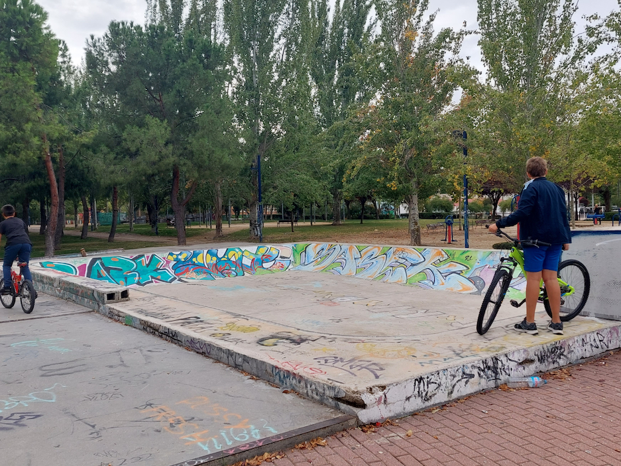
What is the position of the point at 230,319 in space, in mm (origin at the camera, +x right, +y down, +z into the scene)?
(-1112, 1218, 6962)

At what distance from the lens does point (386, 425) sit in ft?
12.0

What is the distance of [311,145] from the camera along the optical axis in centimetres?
3003

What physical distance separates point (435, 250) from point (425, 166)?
27.2ft

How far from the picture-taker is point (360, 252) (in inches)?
547

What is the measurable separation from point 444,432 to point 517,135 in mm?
12447

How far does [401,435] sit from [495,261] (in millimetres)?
7186

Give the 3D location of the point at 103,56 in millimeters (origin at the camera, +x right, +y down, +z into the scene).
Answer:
(-9240, -7887, 22302)

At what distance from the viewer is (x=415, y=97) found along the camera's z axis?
1811 cm

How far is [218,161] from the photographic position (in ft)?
73.3

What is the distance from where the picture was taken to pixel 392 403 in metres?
3.78

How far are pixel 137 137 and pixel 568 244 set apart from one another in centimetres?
1918

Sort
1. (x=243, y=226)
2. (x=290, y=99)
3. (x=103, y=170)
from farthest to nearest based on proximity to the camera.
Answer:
(x=243, y=226)
(x=290, y=99)
(x=103, y=170)

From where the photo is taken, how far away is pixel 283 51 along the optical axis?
28.3 meters

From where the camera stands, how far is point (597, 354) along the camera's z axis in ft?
17.2

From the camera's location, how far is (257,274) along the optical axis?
15.2 m

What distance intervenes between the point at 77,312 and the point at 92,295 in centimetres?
40

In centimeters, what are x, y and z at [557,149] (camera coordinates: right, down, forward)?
(743, -252, 1478)

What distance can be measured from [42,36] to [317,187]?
52.6 ft

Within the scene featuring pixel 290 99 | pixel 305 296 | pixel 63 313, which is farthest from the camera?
pixel 290 99

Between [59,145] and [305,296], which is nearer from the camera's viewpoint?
[305,296]

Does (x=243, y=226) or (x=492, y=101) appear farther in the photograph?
(x=243, y=226)

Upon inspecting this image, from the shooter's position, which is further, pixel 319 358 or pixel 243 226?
pixel 243 226
